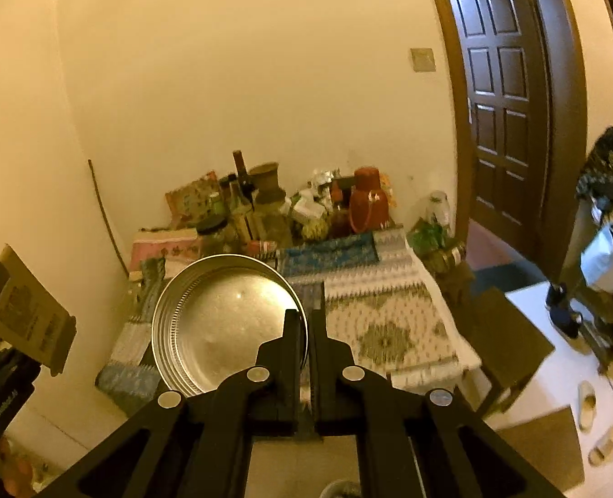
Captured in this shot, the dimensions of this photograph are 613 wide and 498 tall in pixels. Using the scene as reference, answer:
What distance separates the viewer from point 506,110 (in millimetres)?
1220

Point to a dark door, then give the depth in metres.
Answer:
(506, 108), 1.218 metres

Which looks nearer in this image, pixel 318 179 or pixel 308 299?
pixel 308 299

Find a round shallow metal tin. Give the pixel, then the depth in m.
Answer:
(220, 326), 0.138 m

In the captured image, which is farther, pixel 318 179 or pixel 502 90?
pixel 502 90

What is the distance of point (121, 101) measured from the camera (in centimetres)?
76.5

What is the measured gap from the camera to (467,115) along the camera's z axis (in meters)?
0.804

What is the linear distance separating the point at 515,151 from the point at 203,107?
171.4cm

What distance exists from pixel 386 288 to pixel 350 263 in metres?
0.126

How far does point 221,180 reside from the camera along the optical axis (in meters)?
0.866

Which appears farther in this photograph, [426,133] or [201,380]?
[426,133]

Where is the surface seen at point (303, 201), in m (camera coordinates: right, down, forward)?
(-0.010, -0.147, 0.852)

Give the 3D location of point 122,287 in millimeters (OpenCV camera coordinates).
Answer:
(-844, 178, 1072)

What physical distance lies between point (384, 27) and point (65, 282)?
1436 millimetres

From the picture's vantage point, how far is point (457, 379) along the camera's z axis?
1.195ft

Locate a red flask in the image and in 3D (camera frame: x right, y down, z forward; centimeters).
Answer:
[368,204], at (14.8, -10.7, 65.1)

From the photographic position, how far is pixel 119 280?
1061mm

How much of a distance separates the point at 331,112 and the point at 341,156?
0.520 feet

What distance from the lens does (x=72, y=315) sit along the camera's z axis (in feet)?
2.494

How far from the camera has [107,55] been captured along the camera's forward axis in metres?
0.655
